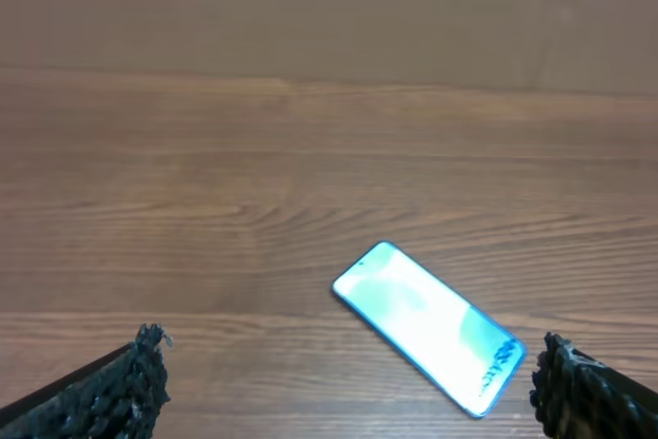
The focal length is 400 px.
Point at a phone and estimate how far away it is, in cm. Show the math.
Location: (461, 349)
Opposite edges: (360, 258), (504, 386)
Apparent span = sqrt((504 - 360)^2 + (386 - 258)^2) = 193 px
True span ≈ 15.6 cm
Depth = focal length * true span / apparent span = 400 * 15.6 / 193 = 32.3 cm
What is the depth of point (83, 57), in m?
0.544
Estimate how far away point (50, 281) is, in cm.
34.1
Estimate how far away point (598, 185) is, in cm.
46.8
